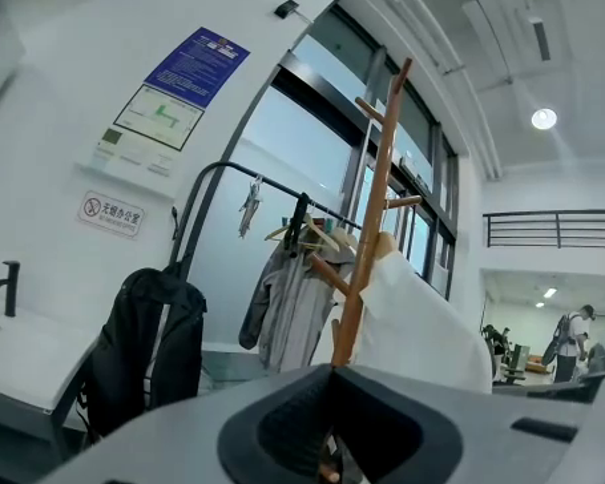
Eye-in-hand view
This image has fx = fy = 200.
[request] Estimate the real-world distance between the surface at 463,263 and the coat rack at pixel 367,240.
[reply] Approximately 3.457 metres.
[request] What's the distance from my viewpoint to the surface at 208,257?
[reply] Approximately 1.008 metres.
[request] Distance of the surface at 376,253 relative to the surface at 382,198?
[reply] Approximately 0.104 metres.
